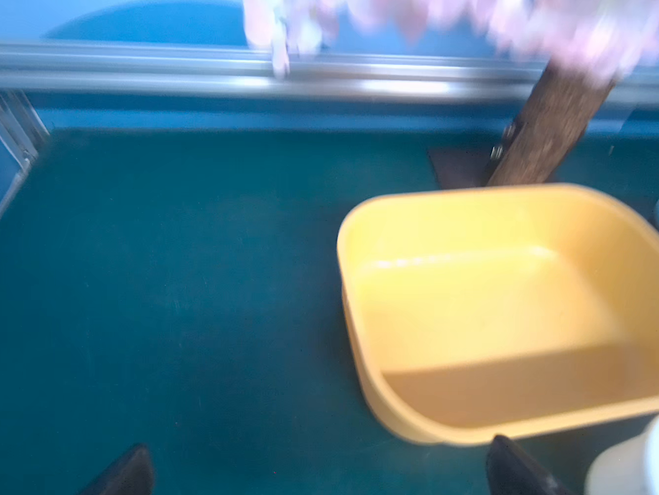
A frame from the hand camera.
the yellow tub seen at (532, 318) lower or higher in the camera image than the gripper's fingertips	Higher.
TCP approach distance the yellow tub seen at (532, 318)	160 millimetres.
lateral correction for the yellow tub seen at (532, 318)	Right.
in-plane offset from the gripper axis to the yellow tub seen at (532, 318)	Right 179 millimetres, down 72 millimetres.
